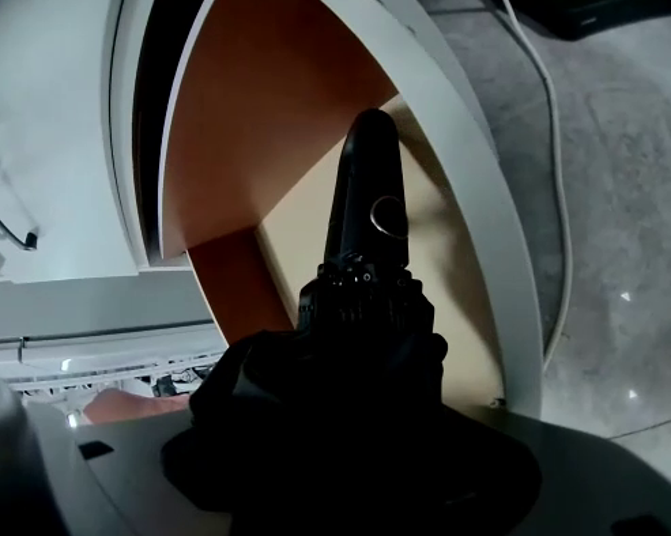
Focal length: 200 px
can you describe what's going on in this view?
a black gripper is reaching over an open drawer with reddish-brown sides and a pale base. there's white furniture to the left and a grey floor with a cable running along it to the right. part of a room can be seen at the lower left.
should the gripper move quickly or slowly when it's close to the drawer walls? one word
slowly
need distance the spot at (256, 148) to the point located at (229, 178)
[centimetres] No need to be exact.
4
Say whether the point located at (229, 178) is located less than 38 centimeters from the camera that shot this. Write 1 for yes and 0 for no.
1
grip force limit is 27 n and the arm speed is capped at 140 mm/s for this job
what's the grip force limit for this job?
the grip force limit is 27 n.
Give the 3D distance separating the spot at (474, 268) and the spot at (204, 192). [centimetres] No need to be exact.
22
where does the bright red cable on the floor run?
the cable on the floor is white, not red
